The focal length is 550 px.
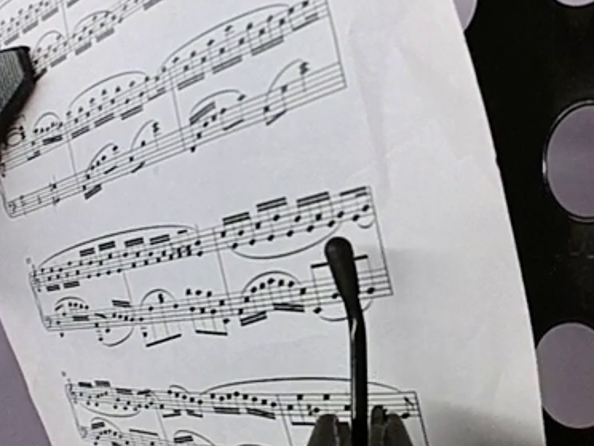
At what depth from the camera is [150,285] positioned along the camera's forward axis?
17.3 centimetres

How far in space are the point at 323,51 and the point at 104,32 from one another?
75mm

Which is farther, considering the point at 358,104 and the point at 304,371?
the point at 304,371

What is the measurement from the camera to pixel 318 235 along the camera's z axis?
0.14 m

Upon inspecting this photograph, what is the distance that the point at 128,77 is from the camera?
0.519ft

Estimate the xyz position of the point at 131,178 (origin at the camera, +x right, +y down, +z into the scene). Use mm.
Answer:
(-52, -13, 166)

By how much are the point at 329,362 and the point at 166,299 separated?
0.187 feet

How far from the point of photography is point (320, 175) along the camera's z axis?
0.14 meters

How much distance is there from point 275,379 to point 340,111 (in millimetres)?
80

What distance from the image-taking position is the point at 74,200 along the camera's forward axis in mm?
179

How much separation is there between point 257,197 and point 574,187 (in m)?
0.08

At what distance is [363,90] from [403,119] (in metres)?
0.01

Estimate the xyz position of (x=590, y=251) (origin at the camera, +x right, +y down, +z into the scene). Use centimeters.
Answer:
(6.4, 0.8, 10.8)

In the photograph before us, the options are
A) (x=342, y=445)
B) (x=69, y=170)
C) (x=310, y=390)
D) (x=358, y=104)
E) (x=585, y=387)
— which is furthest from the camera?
(x=69, y=170)

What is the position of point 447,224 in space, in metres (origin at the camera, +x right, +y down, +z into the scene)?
(0.036, 0.001, 0.127)

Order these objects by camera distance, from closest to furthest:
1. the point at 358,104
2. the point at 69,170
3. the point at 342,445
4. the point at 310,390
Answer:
the point at 342,445 → the point at 358,104 → the point at 310,390 → the point at 69,170

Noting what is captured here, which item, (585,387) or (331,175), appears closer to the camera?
(585,387)

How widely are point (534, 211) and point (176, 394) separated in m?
0.13

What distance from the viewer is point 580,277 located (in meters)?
0.11

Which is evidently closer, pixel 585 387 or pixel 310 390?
pixel 585 387

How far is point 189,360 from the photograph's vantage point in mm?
173

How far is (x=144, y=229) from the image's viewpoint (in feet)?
0.55

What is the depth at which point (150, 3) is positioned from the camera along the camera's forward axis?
149 millimetres
